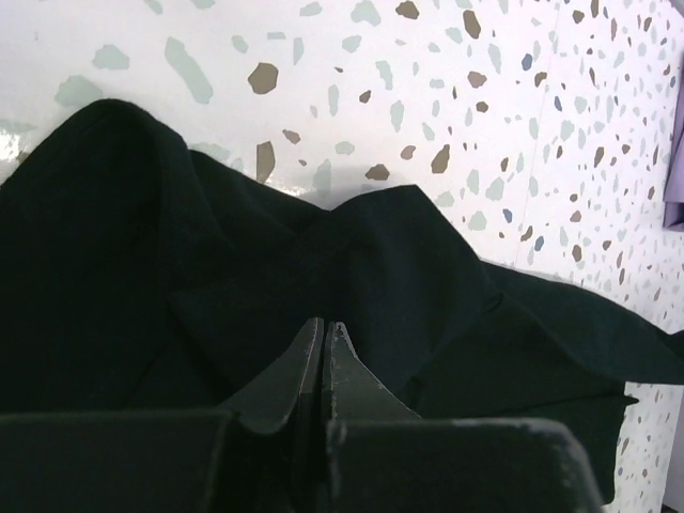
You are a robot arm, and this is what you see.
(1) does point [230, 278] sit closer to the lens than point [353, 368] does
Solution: nope
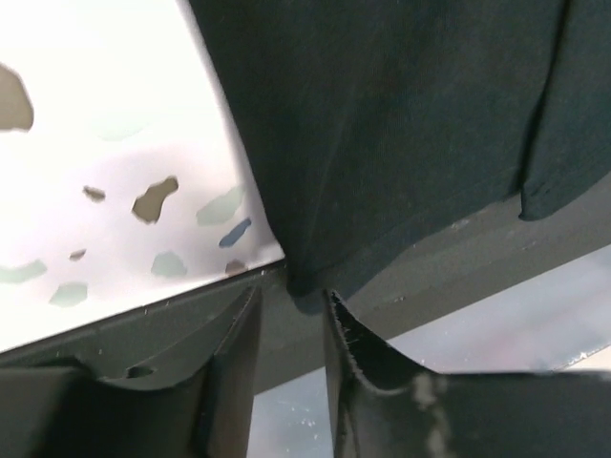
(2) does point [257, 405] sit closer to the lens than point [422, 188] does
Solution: nope
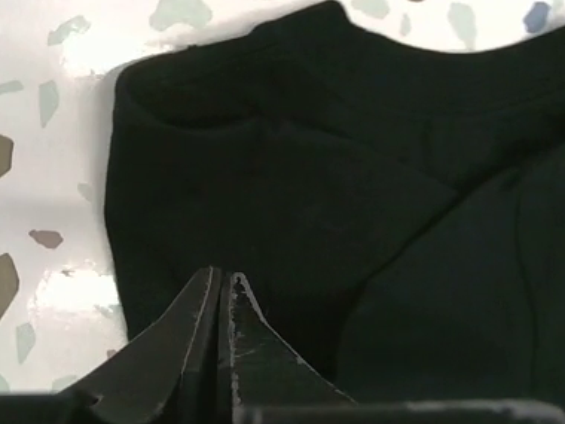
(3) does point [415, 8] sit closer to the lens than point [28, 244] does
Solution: nope
